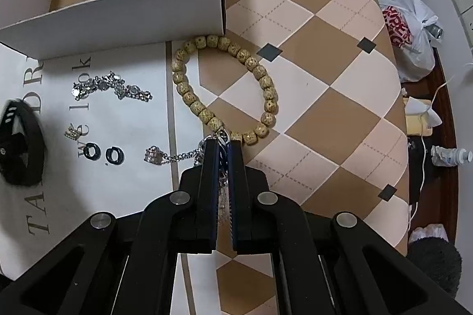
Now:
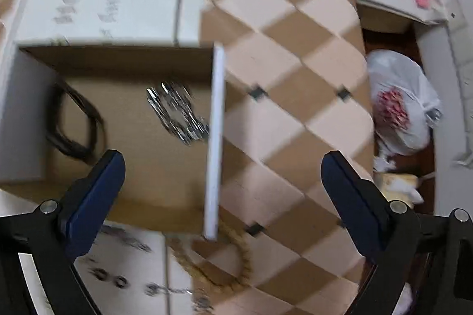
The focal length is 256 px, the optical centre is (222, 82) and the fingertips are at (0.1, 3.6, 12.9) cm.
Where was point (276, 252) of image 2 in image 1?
[300, 80]
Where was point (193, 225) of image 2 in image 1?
[198, 5]
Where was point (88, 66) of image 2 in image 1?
out of view
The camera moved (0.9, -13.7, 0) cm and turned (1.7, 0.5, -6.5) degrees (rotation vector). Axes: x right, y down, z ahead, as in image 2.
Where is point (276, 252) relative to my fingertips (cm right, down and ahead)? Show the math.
Match in image 1: (300, 80)
Lens distortion: too large to triangulate
Estimated depth ≈ 18.3 cm
Right of the camera ≈ 4.7 cm
Down from the camera ≈ 14.8 cm
From the fingertips = (right, down, depth) - fingertips = (4.7, 14.8, 18.3) - (0.1, 3.6, 12.9) = (4.6, 11.2, 5.4) cm
Between the fingers? no
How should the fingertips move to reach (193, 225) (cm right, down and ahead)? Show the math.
Match in image 1: (198, 5)
Lens distortion: too large to triangulate
Estimated depth ≈ 14.7 cm
Right of the camera ≈ -1.9 cm
Down from the camera ≈ 9.4 cm
From the fingertips = (right, down, depth) - fingertips = (-1.9, 9.4, 14.7) - (0.1, 3.6, 12.9) = (-2.0, 5.8, 1.8) cm
Between the fingers? no
